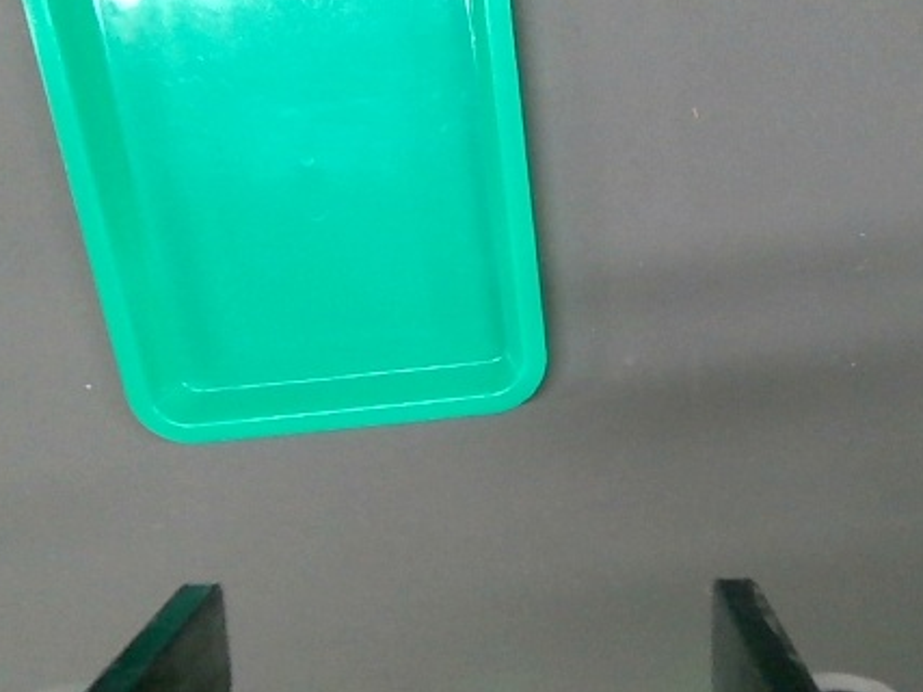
Question: Which side of the fingers is the green tray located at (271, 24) on, and how far over? Measure in centimetres. Leave out the unit. Use signs: + is left.
Answer: 14.0

Question: Approach-axis distance from fingertips to the green tray, please. Measure in centimetres. Leave out the unit.
Answer: 34.6

